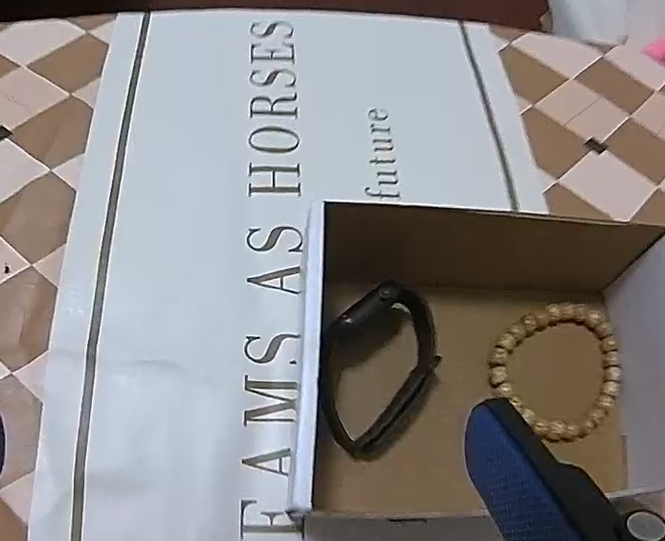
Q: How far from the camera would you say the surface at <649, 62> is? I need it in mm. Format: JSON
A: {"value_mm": 414}
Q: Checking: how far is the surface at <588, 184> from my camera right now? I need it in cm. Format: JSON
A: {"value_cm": 34.7}
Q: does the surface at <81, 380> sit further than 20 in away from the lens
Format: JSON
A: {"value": false}
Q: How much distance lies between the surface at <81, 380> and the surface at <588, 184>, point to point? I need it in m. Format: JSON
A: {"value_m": 0.314}
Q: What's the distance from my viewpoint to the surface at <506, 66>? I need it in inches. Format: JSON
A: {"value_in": 15.1}
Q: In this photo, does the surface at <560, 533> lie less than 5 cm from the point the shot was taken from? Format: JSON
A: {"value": false}
